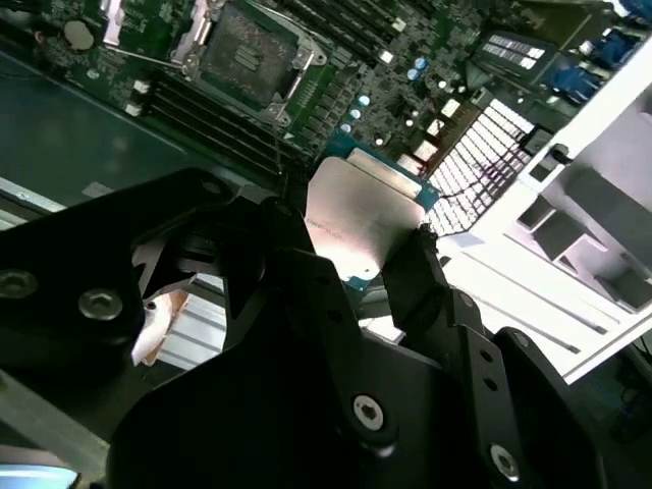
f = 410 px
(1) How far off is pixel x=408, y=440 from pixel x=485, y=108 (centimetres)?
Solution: Best guess: 27.5 cm.
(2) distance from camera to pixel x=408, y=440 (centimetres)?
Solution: 6.6 cm or so.
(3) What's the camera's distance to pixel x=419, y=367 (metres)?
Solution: 0.085 m or so.
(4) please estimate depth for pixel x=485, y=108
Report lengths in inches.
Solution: Maybe 11.3 in.
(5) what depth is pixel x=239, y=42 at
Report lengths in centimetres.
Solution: It's roughly 29.8 cm from the lens.
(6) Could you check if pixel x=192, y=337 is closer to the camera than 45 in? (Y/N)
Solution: Y
